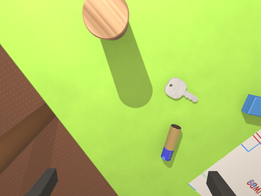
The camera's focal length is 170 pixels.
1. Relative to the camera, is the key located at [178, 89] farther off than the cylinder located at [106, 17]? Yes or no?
yes
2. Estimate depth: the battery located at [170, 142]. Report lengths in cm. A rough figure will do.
The distance from the camera to the battery located at [170, 142] is 22 centimetres.
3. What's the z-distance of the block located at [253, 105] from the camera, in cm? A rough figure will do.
In this image, the depth of the block located at [253, 105] is roughly 21 centimetres.
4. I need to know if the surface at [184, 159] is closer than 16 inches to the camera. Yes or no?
yes
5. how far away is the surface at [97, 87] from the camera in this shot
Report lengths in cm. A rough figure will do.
The estimated depth of the surface at [97, 87] from the camera is 21 centimetres.
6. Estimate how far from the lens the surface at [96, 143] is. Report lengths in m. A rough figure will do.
The surface at [96, 143] has a depth from the camera of 0.24 metres.
